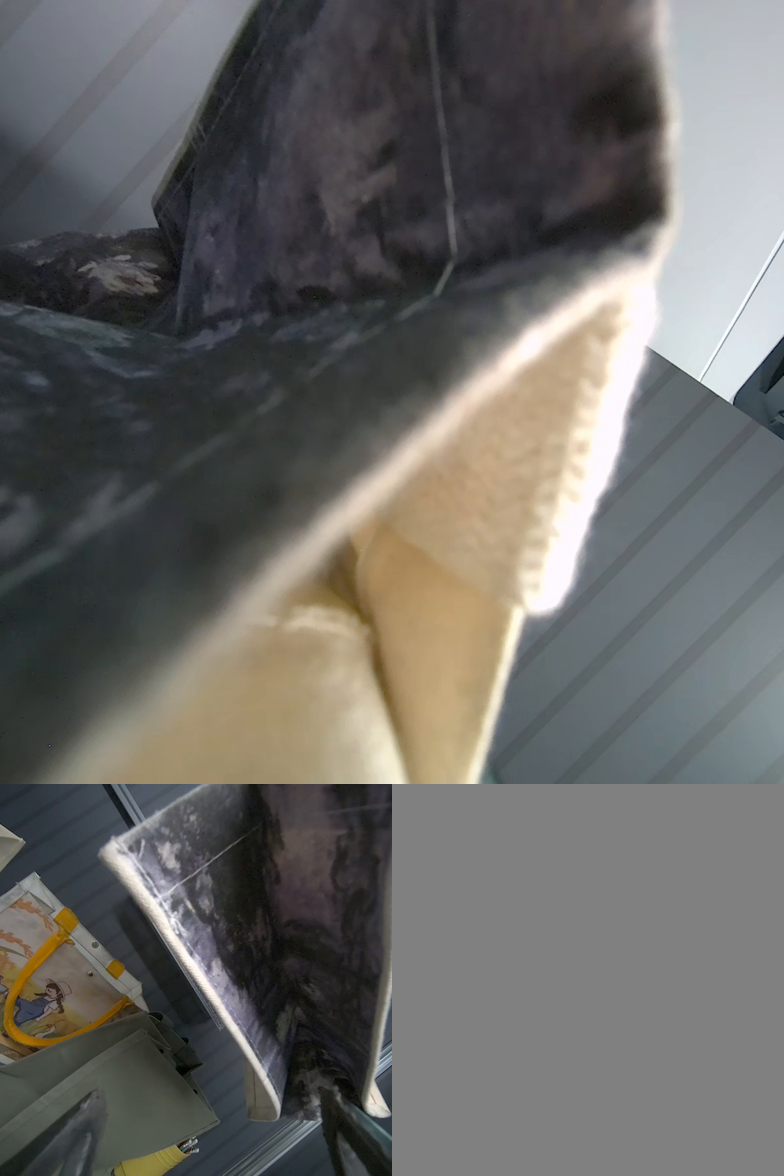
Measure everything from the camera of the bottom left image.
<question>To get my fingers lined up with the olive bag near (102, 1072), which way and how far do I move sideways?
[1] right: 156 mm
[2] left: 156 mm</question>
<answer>2</answer>
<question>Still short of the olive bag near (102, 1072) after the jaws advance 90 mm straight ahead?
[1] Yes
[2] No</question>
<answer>1</answer>
